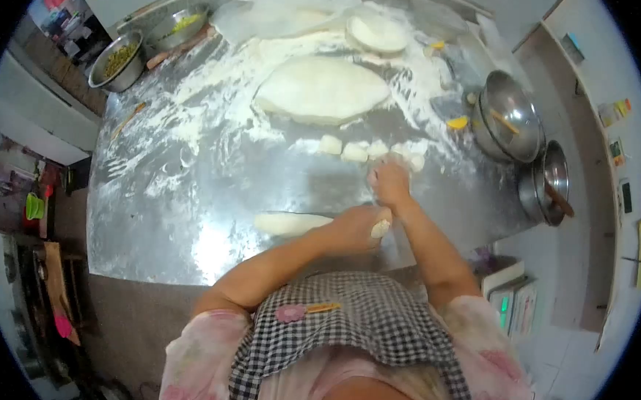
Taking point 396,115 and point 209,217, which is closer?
point 209,217

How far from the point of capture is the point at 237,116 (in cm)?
54.5

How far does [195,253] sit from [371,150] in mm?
509

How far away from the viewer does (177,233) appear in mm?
486

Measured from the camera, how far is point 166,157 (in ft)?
1.684

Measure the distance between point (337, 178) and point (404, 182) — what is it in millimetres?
166

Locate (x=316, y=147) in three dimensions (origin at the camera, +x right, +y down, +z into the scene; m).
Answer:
(-0.010, -0.129, 0.547)

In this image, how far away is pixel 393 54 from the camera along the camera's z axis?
611 millimetres

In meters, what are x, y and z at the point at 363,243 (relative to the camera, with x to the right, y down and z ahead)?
(0.070, 0.071, 0.355)

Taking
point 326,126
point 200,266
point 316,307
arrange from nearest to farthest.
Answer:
point 316,307, point 200,266, point 326,126

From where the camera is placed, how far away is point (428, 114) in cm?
58.3

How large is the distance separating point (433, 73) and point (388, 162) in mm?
448

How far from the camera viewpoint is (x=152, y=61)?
56.2 cm

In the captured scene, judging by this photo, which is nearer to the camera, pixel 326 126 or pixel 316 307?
pixel 316 307

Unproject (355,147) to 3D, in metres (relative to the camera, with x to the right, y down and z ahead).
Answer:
(0.084, -0.127, 0.535)

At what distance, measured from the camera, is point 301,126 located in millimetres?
553

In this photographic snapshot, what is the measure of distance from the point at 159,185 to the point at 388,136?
2.072 ft

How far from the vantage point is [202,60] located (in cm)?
57.2

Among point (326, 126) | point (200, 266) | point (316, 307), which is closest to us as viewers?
point (316, 307)

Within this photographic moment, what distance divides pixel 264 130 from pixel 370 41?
43.1 cm

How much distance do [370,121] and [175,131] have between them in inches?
21.66

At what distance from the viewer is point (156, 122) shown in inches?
20.80
